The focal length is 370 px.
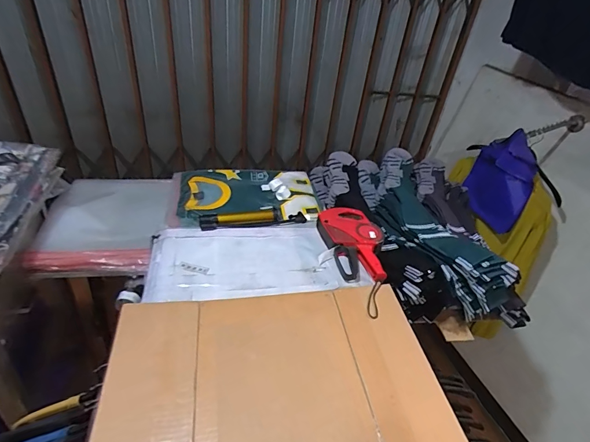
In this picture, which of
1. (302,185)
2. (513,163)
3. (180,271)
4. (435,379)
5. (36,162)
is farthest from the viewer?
(513,163)

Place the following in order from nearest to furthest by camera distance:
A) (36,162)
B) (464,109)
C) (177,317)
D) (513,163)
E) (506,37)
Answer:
(177,317)
(36,162)
(513,163)
(506,37)
(464,109)

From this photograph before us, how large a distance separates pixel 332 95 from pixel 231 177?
46.95 inches

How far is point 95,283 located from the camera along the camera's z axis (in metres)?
1.12

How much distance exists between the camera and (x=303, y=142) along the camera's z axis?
2159mm

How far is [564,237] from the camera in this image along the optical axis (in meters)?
1.39

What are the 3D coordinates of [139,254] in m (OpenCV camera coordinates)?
(-0.360, 0.079, 0.888)

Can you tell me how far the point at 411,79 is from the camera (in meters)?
2.00

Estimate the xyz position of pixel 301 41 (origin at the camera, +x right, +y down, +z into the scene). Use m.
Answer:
(0.037, -0.920, 1.886)

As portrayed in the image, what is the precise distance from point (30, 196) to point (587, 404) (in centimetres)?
182.6

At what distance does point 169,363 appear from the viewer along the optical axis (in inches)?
23.51

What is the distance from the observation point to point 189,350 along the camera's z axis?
617 mm

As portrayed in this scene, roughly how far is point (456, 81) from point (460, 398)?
165.0 cm

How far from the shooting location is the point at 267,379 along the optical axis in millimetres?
587

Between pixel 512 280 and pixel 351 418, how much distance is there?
1.865ft

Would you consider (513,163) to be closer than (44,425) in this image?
No

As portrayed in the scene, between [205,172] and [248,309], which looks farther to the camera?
[205,172]

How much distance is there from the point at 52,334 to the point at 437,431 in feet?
3.57

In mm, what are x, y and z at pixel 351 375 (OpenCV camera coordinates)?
(94, 252, 595)

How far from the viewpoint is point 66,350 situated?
1144mm

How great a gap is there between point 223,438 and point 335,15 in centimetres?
187.4

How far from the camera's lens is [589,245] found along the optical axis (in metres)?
1.32

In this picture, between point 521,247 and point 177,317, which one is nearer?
point 177,317
